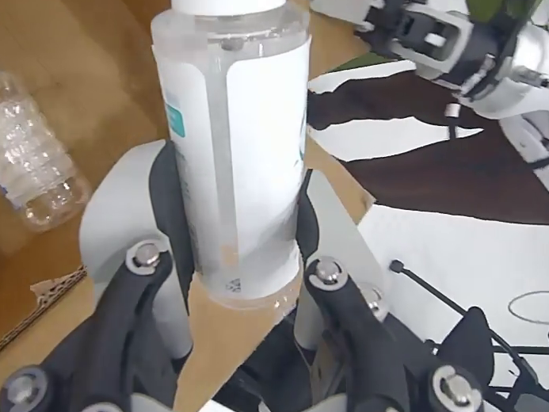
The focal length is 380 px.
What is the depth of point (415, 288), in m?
1.81
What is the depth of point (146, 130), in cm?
43.1
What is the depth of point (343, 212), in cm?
11.3
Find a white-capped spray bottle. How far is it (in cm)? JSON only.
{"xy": [231, 47], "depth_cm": 8.4}
